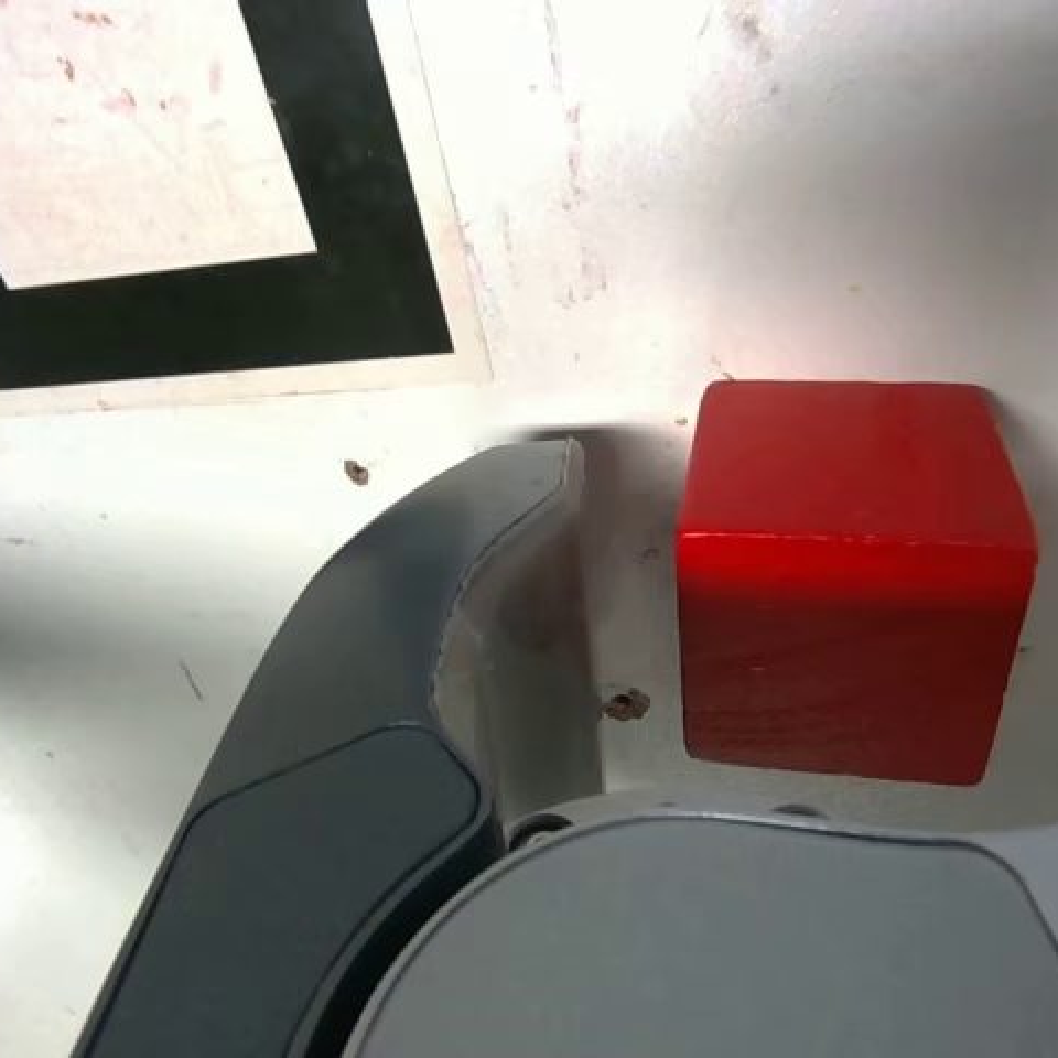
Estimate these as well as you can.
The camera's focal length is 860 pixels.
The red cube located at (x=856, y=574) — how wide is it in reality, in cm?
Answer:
4.0 cm
